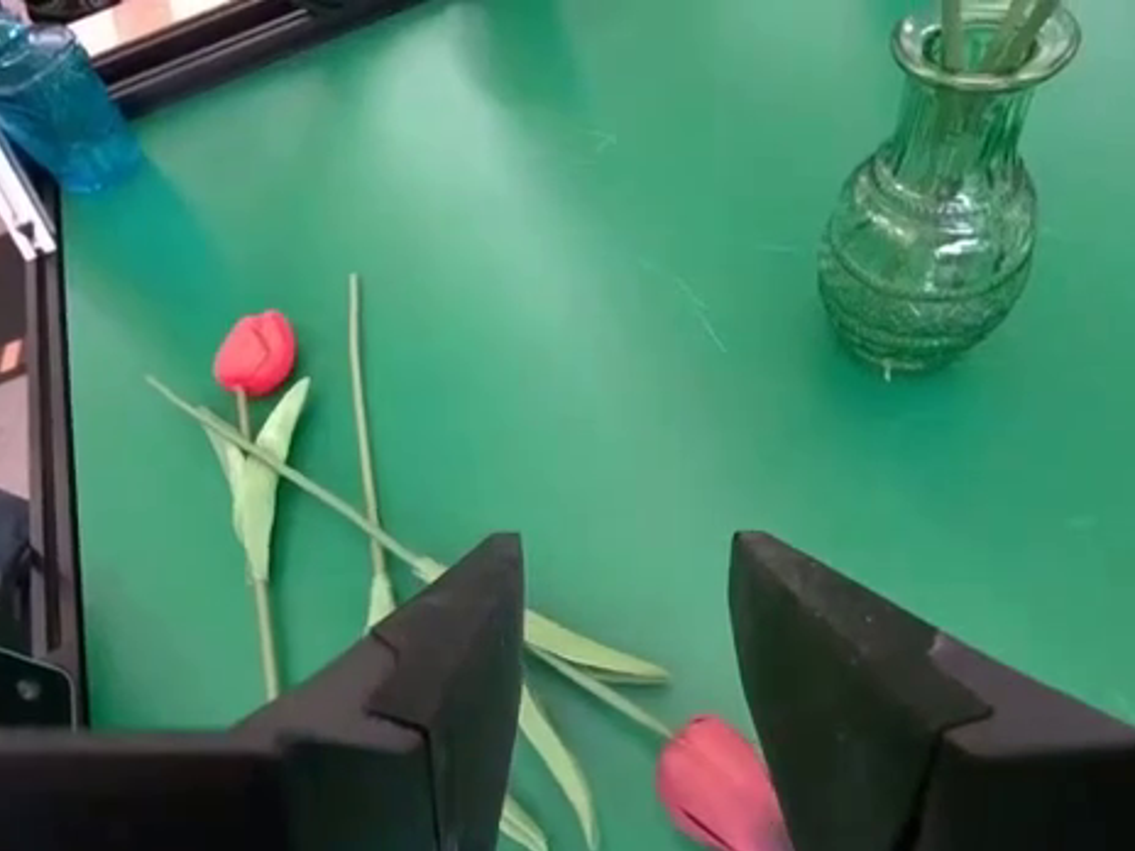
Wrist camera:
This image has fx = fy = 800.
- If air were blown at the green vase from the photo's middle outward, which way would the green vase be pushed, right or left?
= right
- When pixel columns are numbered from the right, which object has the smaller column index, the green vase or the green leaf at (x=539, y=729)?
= the green vase
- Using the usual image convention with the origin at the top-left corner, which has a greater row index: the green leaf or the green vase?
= the green leaf
